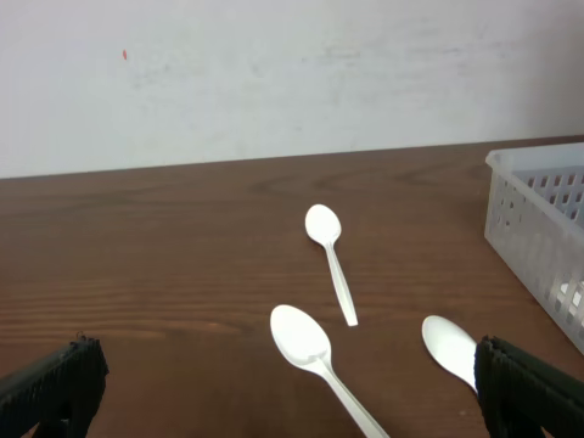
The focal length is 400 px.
depth reading for pixel x=430, y=230 - 42.4 cm.
pixel x=234, y=104 camera depth - 55.6 cm.
pixel x=5, y=330 depth (from camera) - 33.6 cm.
straight-line distance pixel x=56, y=203 to pixel x=229, y=299 - 33.3 cm.
d(pixel x=217, y=113, pixel x=430, y=230) - 33.2 cm.
more remote of pixel x=56, y=203 and pixel x=229, y=299 - Pixel x=56, y=203.
